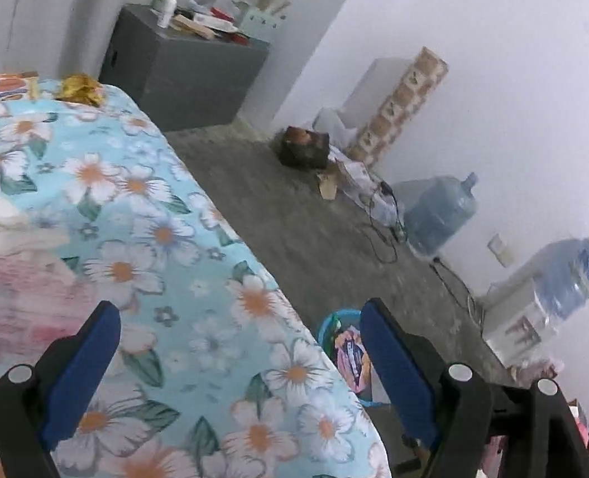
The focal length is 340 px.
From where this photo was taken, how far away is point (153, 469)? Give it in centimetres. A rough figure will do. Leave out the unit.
17
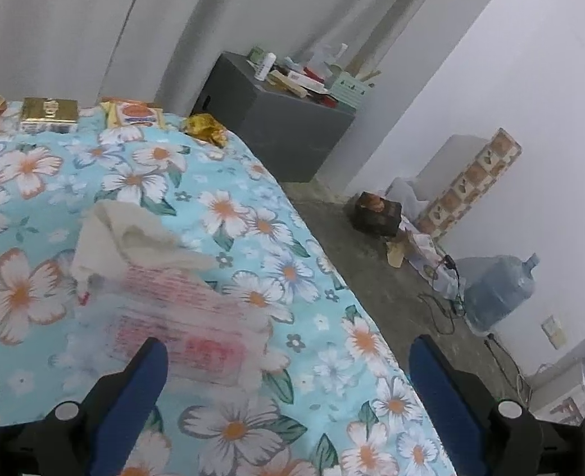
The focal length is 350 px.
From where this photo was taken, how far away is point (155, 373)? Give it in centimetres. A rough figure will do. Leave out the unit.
10
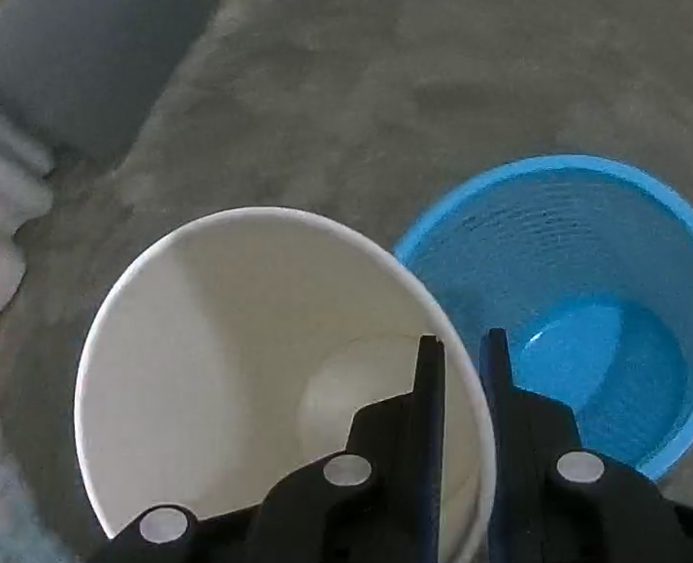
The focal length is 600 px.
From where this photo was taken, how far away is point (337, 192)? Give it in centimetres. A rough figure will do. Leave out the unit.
81
